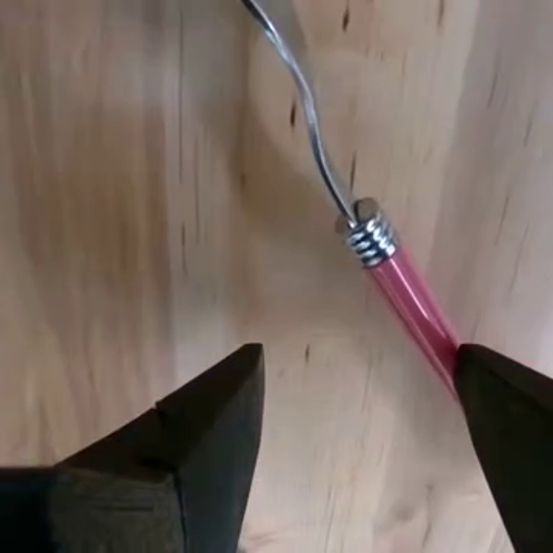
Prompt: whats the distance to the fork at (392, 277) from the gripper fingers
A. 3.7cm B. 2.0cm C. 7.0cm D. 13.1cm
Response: B

